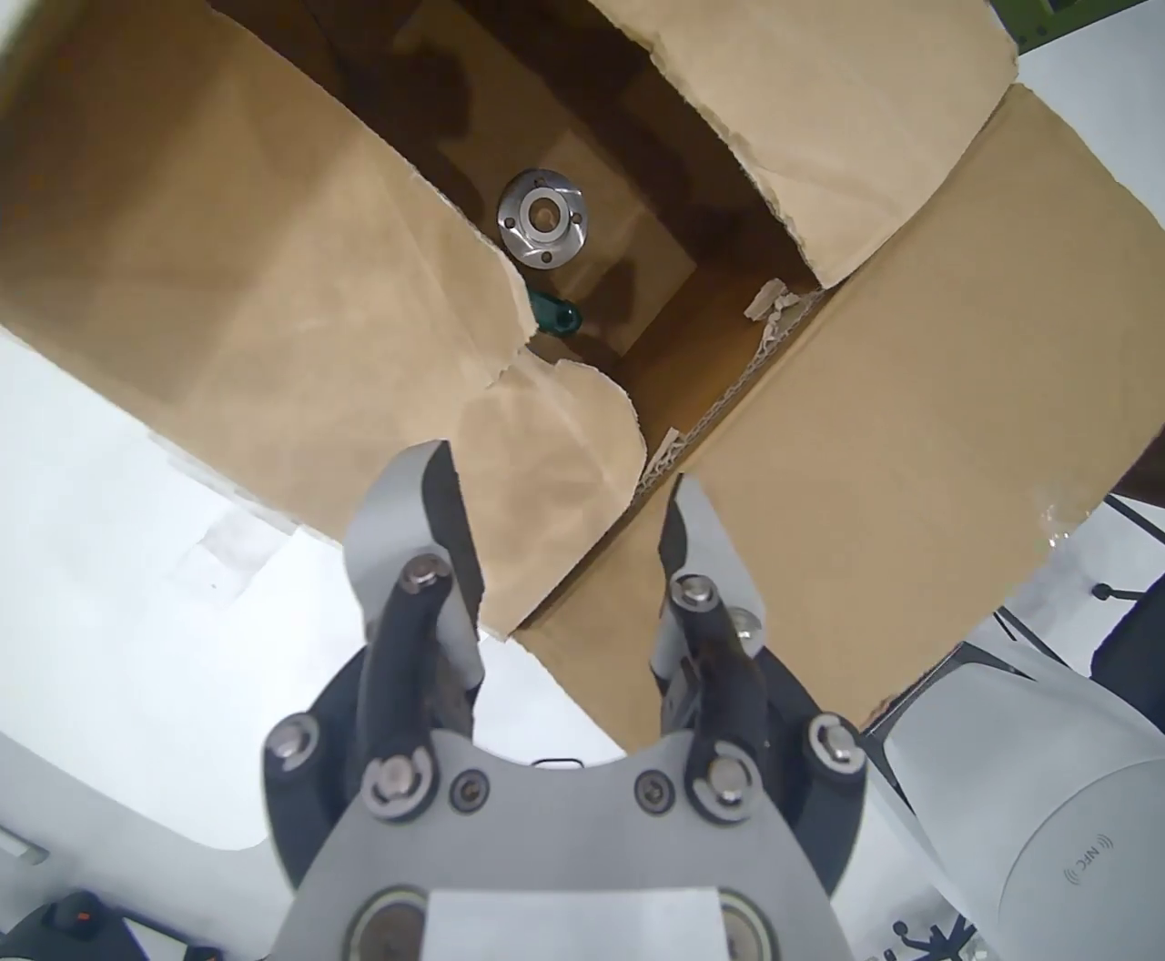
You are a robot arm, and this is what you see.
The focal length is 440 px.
If the box near (228, 251) were knocked straight sideways toward the farther of the photo's left and right edges, which edge would it head for, left or right?
=> Right.
Would you be wrong to say the box near (228, 251) is in neither the centre nor the right of the picture?
=> No.
